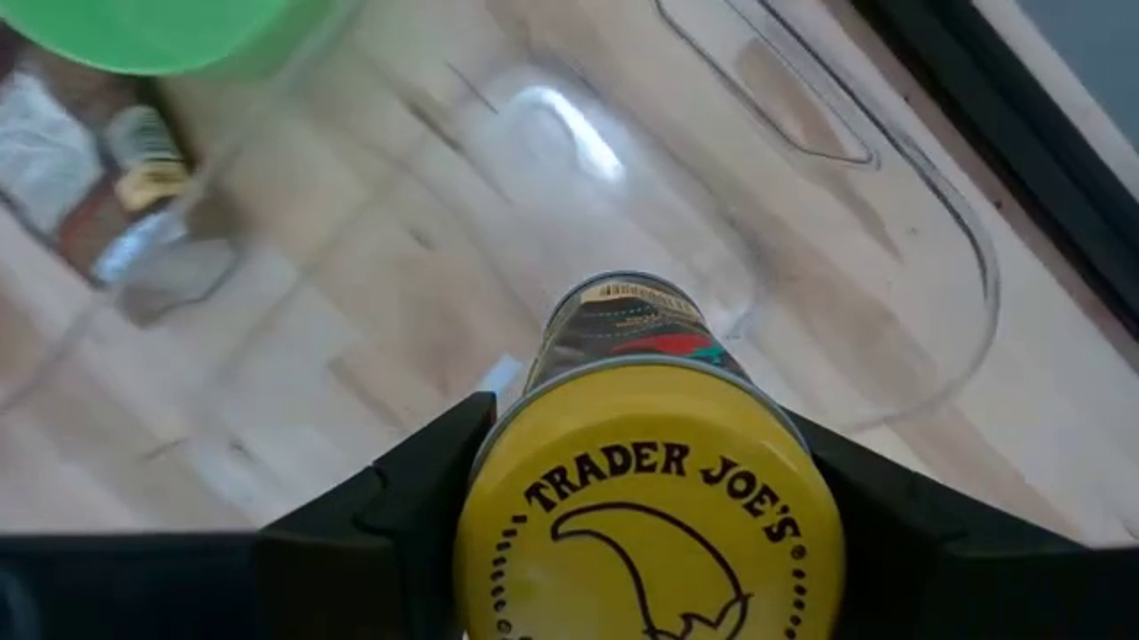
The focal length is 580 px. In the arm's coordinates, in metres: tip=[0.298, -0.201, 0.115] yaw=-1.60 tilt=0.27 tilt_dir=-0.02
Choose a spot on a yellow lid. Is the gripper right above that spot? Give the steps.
Yellow lid: pixel (650, 523)
Where the gripper would land: (625, 420)
Offset right in the image ≈ -0.001 m
Offset up in the image ≈ -0.001 m
Image right, in the arm's axes = (cos(yaw), sin(yaw)) = (cos(-1.60), sin(-1.60)) = (-0.029, -1.000)
Image up, in the arm's axes = (-sin(yaw), cos(yaw)) = (1.000, -0.029)
Move = offset right * image right + offset up * image up = -0.001 * (-0.029, -1.000) + (-0.001) * (1.000, -0.029) = (-0.001, 0.001) m
New position = tip + move = (0.298, -0.201) + (-0.001, 0.001) = (0.297, -0.200) m
Distance to move = sqrt((-0.001)^2 + 0.001^2) = 0.001 m
Lined up (within 0.02 m)? 0.001 < 0.02, so yes
